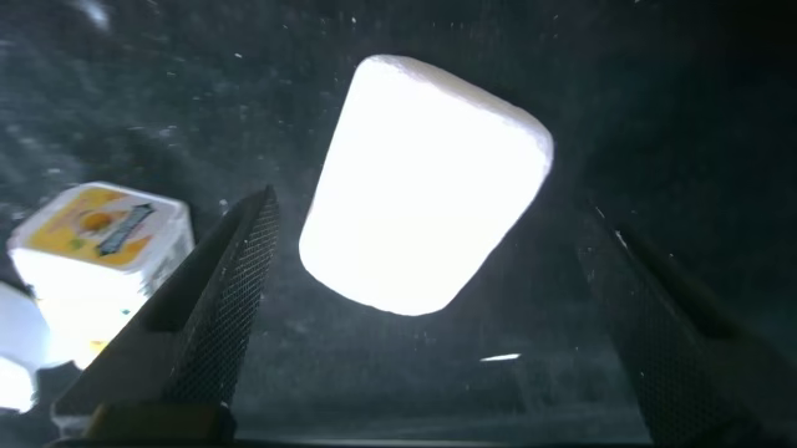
Find the true width of the white rounded block. In centimetres, please.
Approx. 6.0 cm
